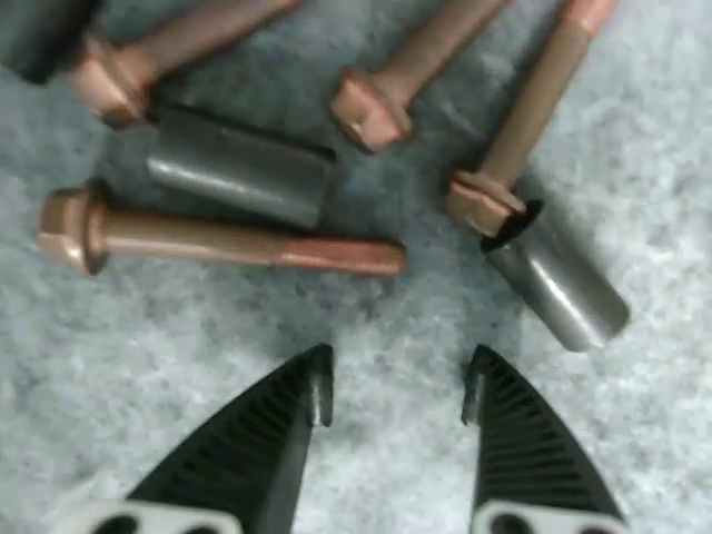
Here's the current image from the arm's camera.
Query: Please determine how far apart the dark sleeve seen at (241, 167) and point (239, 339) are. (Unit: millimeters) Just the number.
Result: 44
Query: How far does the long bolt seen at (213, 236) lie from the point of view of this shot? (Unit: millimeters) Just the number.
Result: 110
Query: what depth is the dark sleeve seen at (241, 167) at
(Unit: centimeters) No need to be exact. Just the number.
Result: 10
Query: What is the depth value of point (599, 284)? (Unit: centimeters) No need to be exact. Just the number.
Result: 11
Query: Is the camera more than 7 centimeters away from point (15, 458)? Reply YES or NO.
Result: YES
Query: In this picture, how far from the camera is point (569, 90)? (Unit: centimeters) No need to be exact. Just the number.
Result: 12
